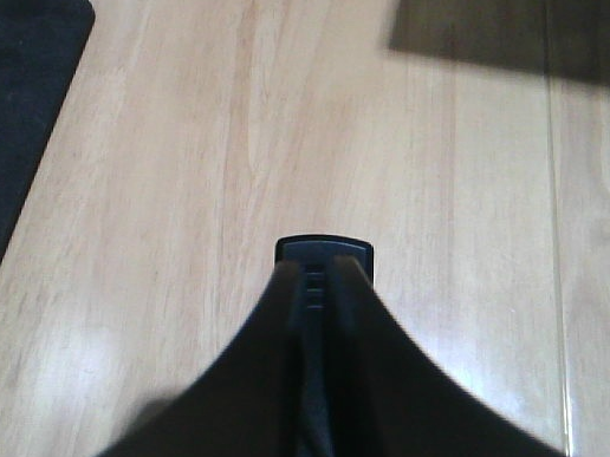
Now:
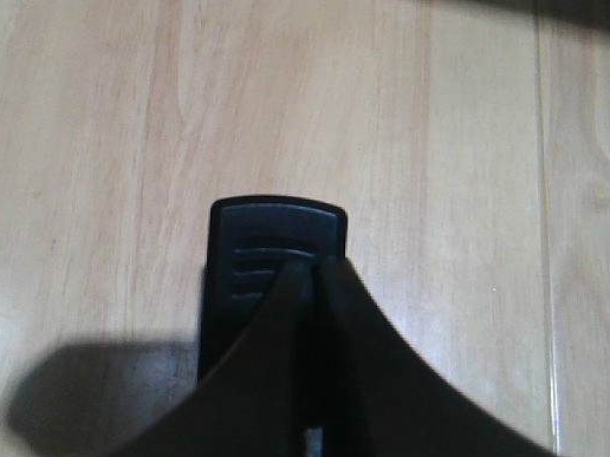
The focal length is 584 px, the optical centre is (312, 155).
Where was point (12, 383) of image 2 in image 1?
[127, 384]
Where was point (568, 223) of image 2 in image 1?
[577, 254]
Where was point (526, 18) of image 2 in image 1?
[538, 79]
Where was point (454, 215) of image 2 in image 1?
[477, 248]
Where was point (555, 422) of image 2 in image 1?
[567, 424]
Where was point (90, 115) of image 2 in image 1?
[181, 172]
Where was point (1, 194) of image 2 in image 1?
[116, 236]
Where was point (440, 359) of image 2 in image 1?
[467, 369]
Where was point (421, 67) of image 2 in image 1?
[447, 125]
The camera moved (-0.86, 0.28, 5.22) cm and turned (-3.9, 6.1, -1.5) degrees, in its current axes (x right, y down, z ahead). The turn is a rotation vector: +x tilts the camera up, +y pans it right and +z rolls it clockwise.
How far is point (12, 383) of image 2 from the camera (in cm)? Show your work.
Match in image 1: (127, 384)
Lens distortion: small
Without the rotation = (127, 384) rotated by (3.9, -6.1, 1.5) degrees = (56, 342)
Shift in x = 56 - 12 = 44 px
Pixels from centre = 56 - 312 = -256 px
Depth = (focal length · move right - pixels from centre · move ahead) / shift = (584 · (-0.86) - (-256) · 5.22) / 44 = (-502.24 - (-1336.32)) / 44 = 834.08 / 44 = 19.0 cm
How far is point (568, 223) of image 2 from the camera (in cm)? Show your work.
Match in image 1: (577, 254)
Lens distortion: small
Without the rotation = (577, 254) rotated by (3.9, -6.1, 1.5) degrees = (501, 216)
Shift in x = 501 - 568 = -67 px
Pixels from centre = 501 - 312 = 189 px
Depth = (focal length · move right - pixels from centre · move ahead) / shift = (584 · (-0.86) - 189 · 5.22) / (-67) = (-502.24 - 986.58) / (-67) = -1488.82 / (-67) = 22.2 cm
